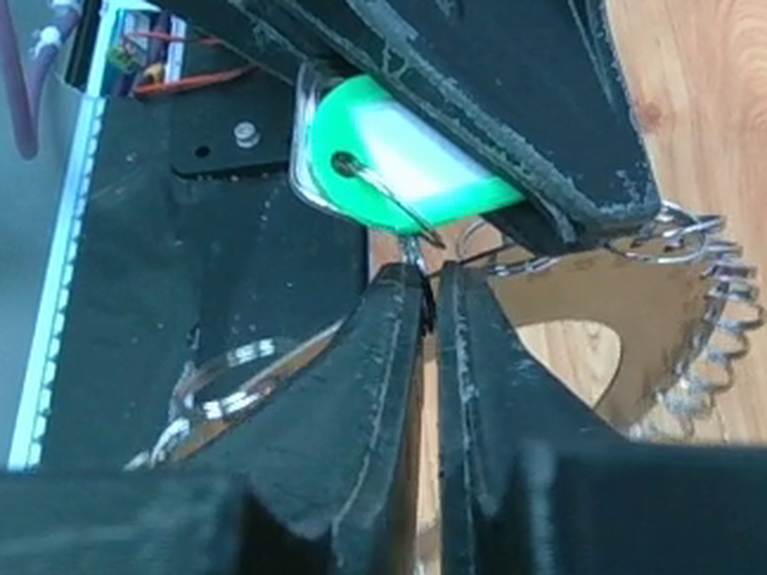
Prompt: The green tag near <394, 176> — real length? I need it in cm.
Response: Roughly 2.4 cm at its longest.

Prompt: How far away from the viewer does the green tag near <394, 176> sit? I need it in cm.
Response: 13.9 cm, roughly.

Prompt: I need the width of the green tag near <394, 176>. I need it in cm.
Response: Approximately 1.6 cm.

